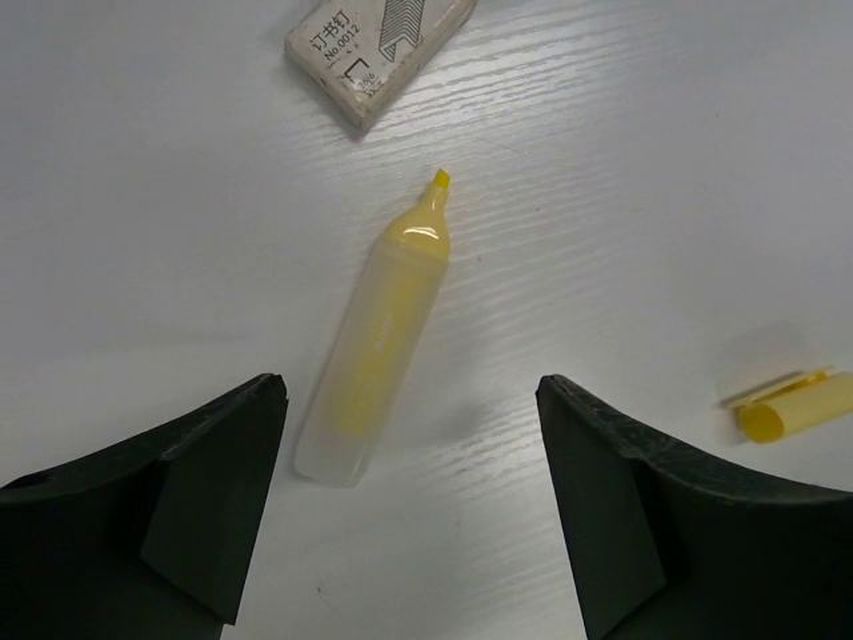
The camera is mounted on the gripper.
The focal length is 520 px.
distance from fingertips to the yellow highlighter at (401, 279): 3.3 centimeters
